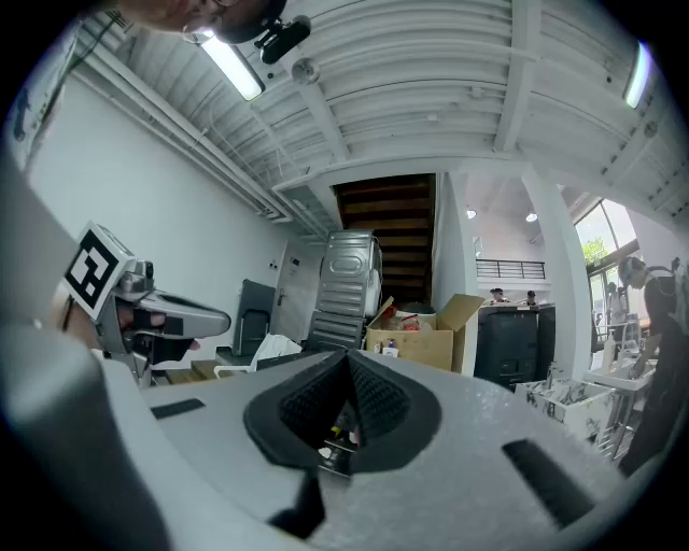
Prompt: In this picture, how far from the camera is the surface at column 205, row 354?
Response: I'd say 1.6 m.

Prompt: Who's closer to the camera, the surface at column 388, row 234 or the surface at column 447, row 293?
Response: The surface at column 447, row 293 is nearer the lens.

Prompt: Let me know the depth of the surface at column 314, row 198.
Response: I'd estimate 2.4 m.

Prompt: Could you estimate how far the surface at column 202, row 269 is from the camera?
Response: The depth is 1.7 m.

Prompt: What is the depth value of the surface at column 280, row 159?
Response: Looks like 1.8 m.

